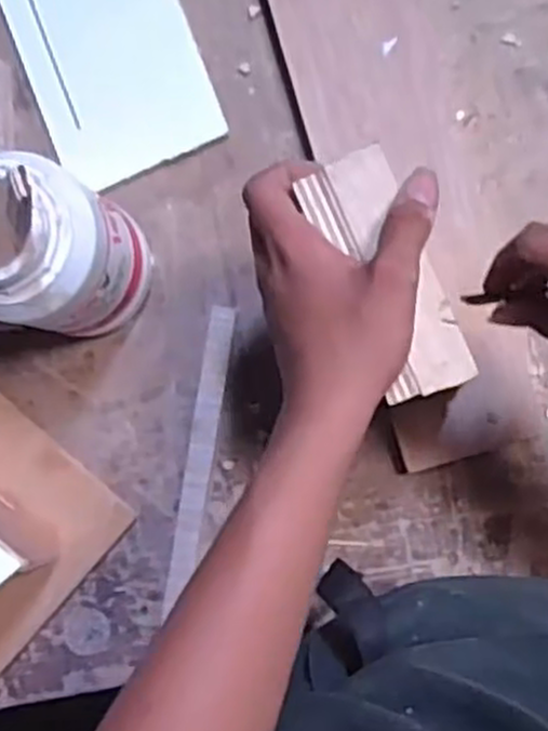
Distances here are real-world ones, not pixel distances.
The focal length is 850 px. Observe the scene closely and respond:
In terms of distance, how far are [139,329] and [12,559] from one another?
0.188 meters

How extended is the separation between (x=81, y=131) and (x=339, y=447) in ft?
1.192

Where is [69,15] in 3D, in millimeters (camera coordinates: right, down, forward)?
(-143, -245, 652)

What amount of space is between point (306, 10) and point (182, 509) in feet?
1.175

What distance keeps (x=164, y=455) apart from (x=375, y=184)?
0.934 feet

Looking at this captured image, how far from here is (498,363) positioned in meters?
0.583

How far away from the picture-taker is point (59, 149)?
0.647 m

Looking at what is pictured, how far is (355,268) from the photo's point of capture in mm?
411

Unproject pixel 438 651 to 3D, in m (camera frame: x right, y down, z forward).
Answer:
(0.076, 0.133, 0.376)

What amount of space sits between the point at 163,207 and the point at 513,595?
14.41 inches

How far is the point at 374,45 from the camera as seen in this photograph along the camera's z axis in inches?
23.91

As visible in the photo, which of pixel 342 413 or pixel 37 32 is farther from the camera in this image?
pixel 37 32

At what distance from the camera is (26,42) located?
655 mm

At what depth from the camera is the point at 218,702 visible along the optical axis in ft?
1.168

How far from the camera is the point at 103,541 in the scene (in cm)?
63.3

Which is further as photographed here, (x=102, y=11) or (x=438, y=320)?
(x=102, y=11)

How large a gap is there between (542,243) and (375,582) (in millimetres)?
319

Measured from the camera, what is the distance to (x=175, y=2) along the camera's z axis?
64.1 centimetres

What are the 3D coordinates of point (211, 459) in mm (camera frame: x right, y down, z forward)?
(-44, 69, 614)

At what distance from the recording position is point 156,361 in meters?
0.636
